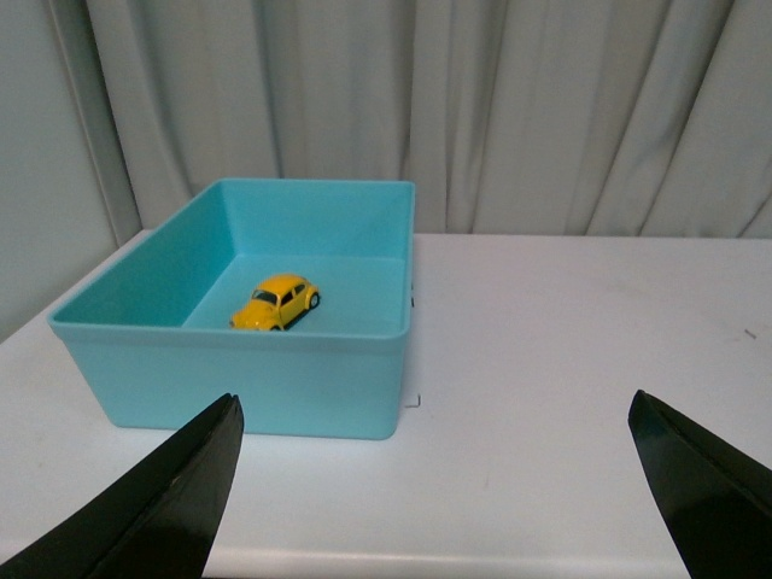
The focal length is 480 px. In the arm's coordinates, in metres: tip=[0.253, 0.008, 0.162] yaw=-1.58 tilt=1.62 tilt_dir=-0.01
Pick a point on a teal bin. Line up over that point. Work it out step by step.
Teal bin: pixel (243, 386)
Where the gripper would land: below the image
Gap right in the image ≈ -0.104 m
Gap up in the image ≈ 0.189 m
Image right, in the arm's axes = (cos(yaw), sin(yaw)) = (cos(-1.58), sin(-1.58)) = (-0.009, -1.000)
Image up, in the arm's axes = (-sin(yaw), cos(yaw)) = (1.000, -0.009)
Move = gap right × image right + gap up × image up = -0.104 × (-0.009, -1.000) + 0.189 × (1.000, -0.009) = (0.190, 0.102) m
Target = tip + move = (0.253, 0.008) + (0.190, 0.102) = (0.443, 0.110) m
Length of the move = √(0.190² + 0.102²) = 0.216 m
Lined up before moving (within 0.02 m)? 0.216 ≥ 0.02, so no
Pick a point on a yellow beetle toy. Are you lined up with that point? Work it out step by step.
Yellow beetle toy: pixel (279, 302)
Where the gripper would land: below the image
Gap right in the image ≈ -0.107 m
Gap up in the image ≈ 0.332 m
Image right, in the arm's axes = (cos(yaw), sin(yaw)) = (cos(-1.58), sin(-1.58)) = (-0.009, -1.000)
Image up, in the arm's axes = (-sin(yaw), cos(yaw)) = (1.000, -0.009)
Move = gap right × image right + gap up × image up = -0.107 × (-0.009, -1.000) + 0.332 × (1.000, -0.009) = (0.333, 0.104) m
Target = tip + move = (0.253, 0.008) + (0.333, 0.104) = (0.586, 0.112) m
Length of the move = √(0.333² + 0.104²) = 0.349 m
Lined up (within 0.02 m)? 0.349 ≥ 0.02, so no
